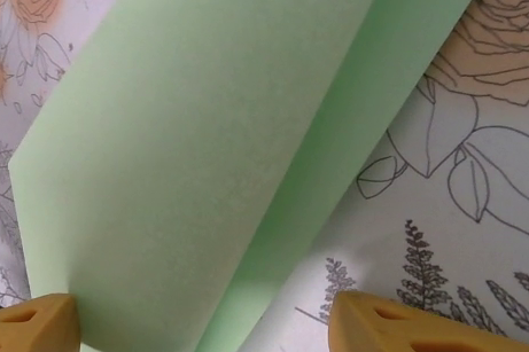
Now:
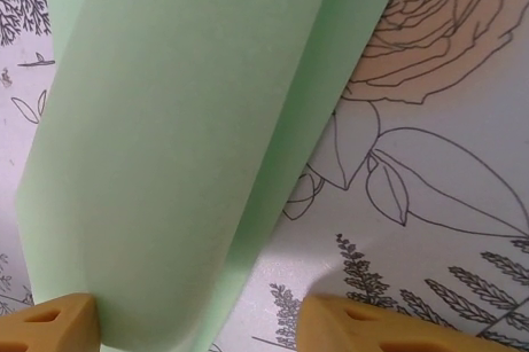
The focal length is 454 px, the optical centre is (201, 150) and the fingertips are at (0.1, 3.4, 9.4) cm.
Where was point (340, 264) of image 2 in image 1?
[403, 250]
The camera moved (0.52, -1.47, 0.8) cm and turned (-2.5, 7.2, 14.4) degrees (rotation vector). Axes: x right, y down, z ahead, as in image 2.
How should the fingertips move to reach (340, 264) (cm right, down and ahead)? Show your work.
In image 1: (403, 250)
Lens distortion: small
Corrected for the turn = (403, 250) rotated by (2.5, -7.2, -14.4) degrees = (352, 182)
Parallax in y = 182 - 264 = -82 px
Pixels from centre = 182 - 150 = 32 px
Depth = (focal length · move down - pixels from centre · move ahead) / parallax = (454 · (-1.47) - 32 · 0.8) / (-82) = (-667.38 - 25.6) / (-82) = -692.98 / (-82) = 8.5 cm
Right of the camera = (x - centre x) · depth / focal length = (340 - 201) · 8.5 / 454 = 2.6 cm
Down from the camera = (y - centre y) · depth / focal length = (264 - 150) · 8.5 / 454 = 2.1 cm
From the fingertips = (right, down, depth) - fingertips = (2.6, 2.1, 8.5) - (0.1, 3.4, 9.4) = (2.5, -1.3, -0.9) cm
Between the fingers? maybe
